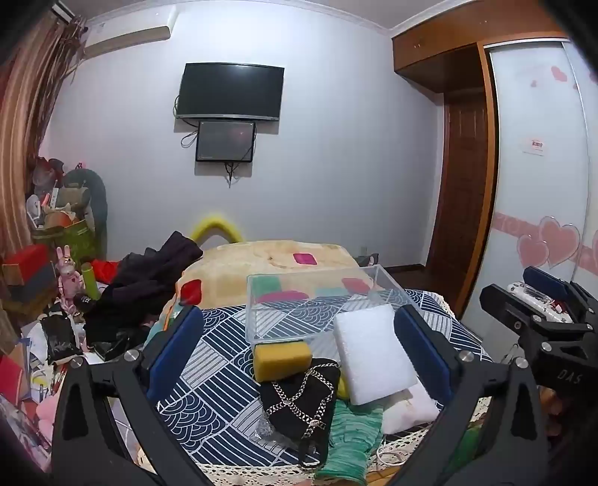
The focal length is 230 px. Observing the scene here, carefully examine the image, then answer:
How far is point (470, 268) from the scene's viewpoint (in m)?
1.142

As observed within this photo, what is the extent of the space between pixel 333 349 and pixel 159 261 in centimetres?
79.7

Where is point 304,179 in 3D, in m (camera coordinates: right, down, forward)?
(0.031, -0.470, 1.693)

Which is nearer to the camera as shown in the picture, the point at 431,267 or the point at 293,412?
the point at 293,412

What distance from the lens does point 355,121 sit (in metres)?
1.663

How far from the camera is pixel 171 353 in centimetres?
7.4

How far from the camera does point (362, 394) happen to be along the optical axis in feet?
0.645

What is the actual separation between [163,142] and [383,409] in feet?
5.770

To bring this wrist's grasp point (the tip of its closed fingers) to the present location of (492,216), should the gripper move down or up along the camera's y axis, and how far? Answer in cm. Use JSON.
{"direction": "up", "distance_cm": 18.3}

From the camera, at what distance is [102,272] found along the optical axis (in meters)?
0.780

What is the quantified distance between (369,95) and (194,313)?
2098 millimetres

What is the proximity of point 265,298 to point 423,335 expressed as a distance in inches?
14.35

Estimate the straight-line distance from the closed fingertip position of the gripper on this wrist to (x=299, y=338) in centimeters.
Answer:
16.0

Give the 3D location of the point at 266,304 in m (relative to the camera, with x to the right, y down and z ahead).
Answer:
(-0.064, 0.120, 0.427)

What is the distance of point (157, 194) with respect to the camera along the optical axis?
54.90 inches

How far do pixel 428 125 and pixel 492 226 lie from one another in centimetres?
141.6

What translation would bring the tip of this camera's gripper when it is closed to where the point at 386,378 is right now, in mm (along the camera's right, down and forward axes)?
(95, 116, 77)

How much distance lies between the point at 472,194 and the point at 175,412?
2.334m

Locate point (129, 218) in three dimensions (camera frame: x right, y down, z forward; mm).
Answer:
(-1264, -171, 1363)

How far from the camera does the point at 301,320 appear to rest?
0.393 metres

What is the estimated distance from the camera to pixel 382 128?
174.9 cm

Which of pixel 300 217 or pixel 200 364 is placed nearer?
pixel 200 364

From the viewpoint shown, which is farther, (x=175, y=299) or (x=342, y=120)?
(x=342, y=120)

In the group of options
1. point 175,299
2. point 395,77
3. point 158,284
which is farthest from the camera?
point 395,77

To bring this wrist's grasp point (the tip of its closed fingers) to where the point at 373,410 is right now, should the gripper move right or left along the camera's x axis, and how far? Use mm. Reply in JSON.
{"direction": "right", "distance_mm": 83}

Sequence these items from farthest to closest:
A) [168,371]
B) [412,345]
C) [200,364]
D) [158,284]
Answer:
[158,284]
[200,364]
[412,345]
[168,371]

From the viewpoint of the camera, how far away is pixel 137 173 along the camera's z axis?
1295 millimetres
